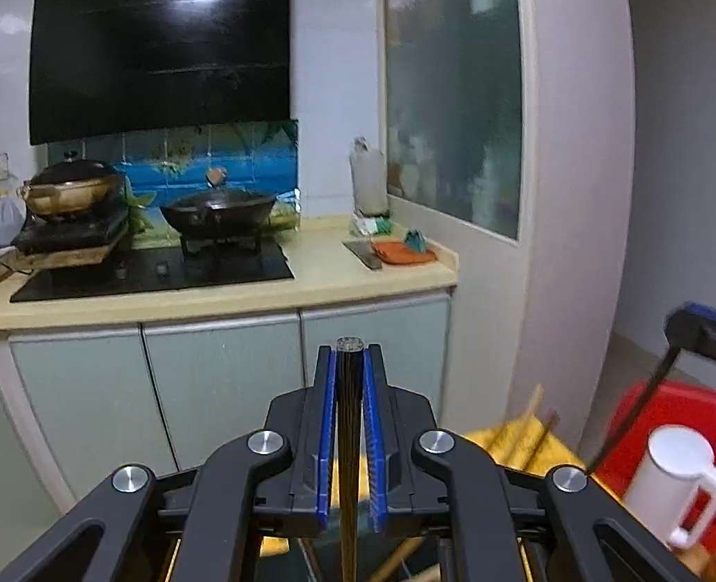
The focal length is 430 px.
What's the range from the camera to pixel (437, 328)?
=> Pixel (437, 328) has a depth from the camera of 109.9 cm.
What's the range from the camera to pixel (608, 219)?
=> Pixel (608, 219) has a depth from the camera of 81.8 cm.
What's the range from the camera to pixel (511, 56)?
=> Pixel (511, 56) has a depth from the camera of 71.1 cm.
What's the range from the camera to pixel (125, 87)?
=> Pixel (125, 87) has a depth from the camera of 102.8 cm.
